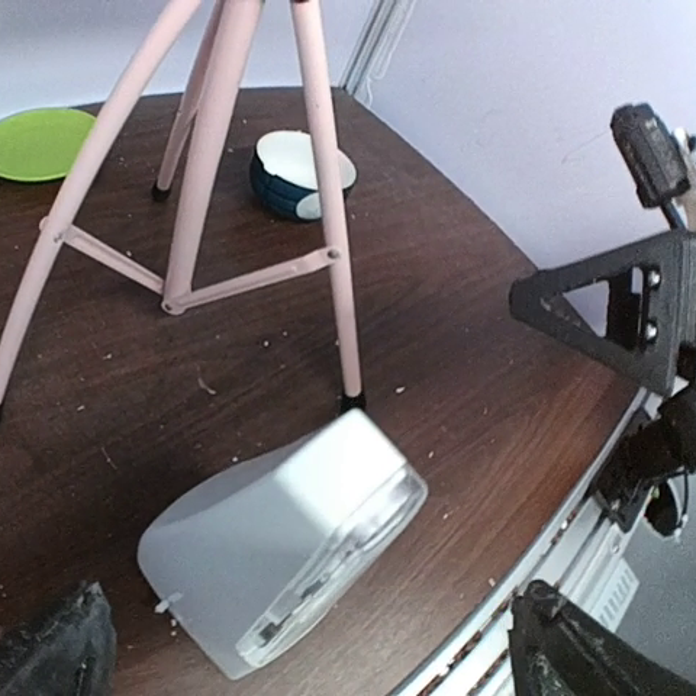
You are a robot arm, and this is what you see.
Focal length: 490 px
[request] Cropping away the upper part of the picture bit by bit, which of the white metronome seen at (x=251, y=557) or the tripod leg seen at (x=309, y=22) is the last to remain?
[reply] the white metronome
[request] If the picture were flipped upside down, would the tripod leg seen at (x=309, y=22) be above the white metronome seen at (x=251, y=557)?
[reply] no
